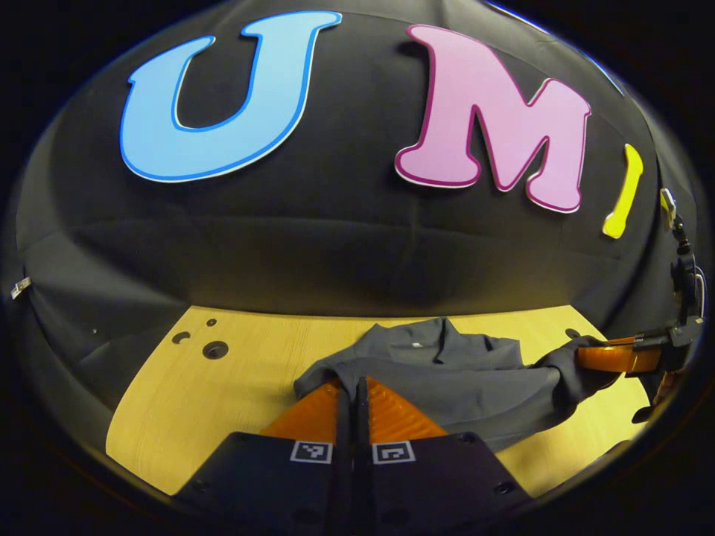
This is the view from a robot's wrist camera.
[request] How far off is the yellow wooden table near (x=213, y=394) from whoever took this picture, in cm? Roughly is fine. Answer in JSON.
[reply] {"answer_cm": 28}
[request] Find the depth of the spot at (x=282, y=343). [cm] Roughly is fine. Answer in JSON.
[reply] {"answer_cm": 41}
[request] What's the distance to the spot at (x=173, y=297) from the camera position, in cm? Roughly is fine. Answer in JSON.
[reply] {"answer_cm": 38}
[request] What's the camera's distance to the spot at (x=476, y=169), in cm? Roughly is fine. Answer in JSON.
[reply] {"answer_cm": 25}
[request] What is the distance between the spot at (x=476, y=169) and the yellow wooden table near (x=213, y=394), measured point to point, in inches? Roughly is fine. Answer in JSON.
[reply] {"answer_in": 21}
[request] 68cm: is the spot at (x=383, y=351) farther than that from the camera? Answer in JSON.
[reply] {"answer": false}
